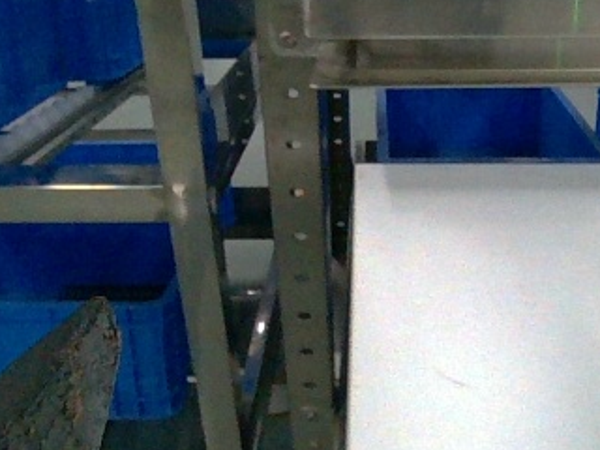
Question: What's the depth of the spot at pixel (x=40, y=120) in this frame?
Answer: Roughly 843 millimetres.

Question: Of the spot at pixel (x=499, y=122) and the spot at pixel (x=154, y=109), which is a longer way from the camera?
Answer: The spot at pixel (x=499, y=122).

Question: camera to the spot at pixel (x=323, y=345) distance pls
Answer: Roughly 799 millimetres.

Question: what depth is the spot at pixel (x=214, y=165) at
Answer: Roughly 685 millimetres.

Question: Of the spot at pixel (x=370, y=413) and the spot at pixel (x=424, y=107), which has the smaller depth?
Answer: The spot at pixel (x=370, y=413).

